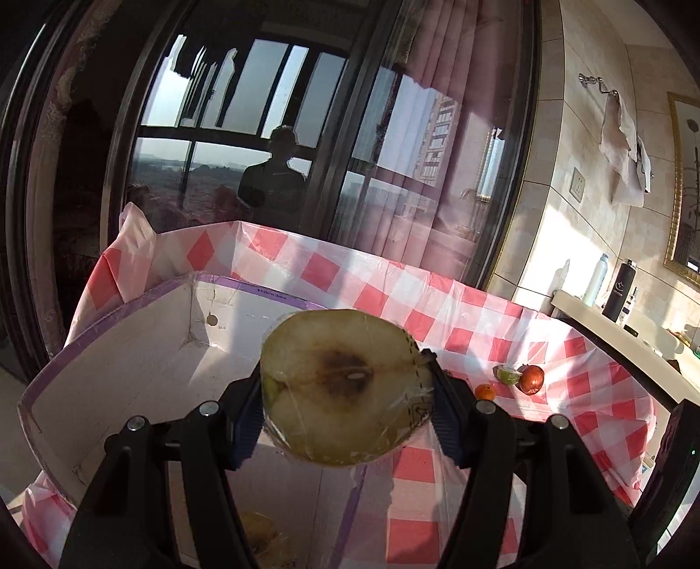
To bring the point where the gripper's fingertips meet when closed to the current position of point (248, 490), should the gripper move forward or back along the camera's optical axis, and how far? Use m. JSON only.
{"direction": "forward", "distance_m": 0.066}

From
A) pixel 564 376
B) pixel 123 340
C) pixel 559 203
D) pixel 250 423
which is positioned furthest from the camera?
pixel 559 203

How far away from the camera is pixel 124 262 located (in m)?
0.209

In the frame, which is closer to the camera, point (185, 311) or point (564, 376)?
point (185, 311)

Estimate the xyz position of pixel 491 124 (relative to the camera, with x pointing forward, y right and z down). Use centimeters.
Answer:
(61.2, 42.2, -48.7)

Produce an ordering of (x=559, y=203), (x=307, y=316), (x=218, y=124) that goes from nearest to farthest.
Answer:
1. (x=307, y=316)
2. (x=218, y=124)
3. (x=559, y=203)

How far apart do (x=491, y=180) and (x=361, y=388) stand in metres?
0.822

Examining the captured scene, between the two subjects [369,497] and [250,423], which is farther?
[369,497]

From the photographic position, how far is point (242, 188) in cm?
57.9

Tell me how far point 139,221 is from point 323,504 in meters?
0.371

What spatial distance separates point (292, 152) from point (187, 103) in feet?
1.061

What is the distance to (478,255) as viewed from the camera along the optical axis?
0.774m

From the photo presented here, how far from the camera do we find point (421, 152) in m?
0.612

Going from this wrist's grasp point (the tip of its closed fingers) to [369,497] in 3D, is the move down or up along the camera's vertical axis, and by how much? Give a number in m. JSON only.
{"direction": "down", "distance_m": 0.189}

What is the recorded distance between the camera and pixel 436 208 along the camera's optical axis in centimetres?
71.8

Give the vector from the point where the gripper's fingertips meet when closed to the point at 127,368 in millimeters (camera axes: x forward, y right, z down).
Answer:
(89, -252, 56)

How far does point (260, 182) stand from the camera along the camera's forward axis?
576mm

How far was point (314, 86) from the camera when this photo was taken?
49.1 cm

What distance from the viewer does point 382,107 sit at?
0.516 m

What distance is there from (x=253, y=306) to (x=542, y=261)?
761 mm

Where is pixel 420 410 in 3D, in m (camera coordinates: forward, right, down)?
(0.089, 0.026, 0.044)

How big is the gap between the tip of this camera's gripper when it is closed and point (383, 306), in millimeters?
399

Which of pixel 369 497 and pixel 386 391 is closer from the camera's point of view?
pixel 386 391

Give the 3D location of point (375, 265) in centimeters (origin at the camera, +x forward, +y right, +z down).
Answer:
(50.5, 4.9, -4.2)

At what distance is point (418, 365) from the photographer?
0.100m

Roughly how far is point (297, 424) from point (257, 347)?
320mm

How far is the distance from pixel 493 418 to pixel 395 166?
643 mm
